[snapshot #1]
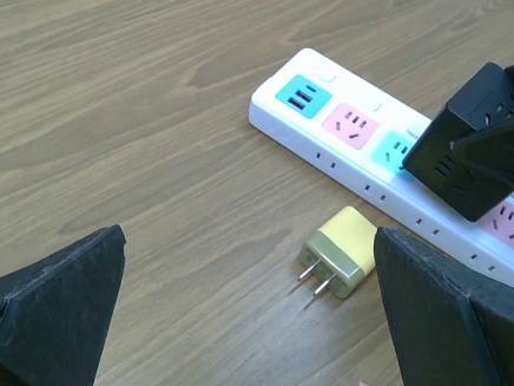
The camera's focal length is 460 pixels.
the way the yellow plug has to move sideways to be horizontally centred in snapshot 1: left.
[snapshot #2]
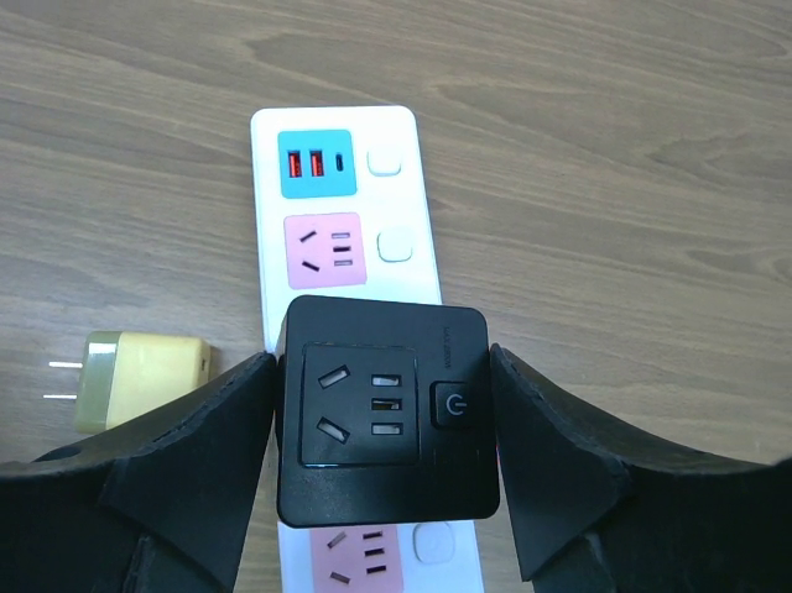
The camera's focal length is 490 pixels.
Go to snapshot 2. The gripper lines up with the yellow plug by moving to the left.
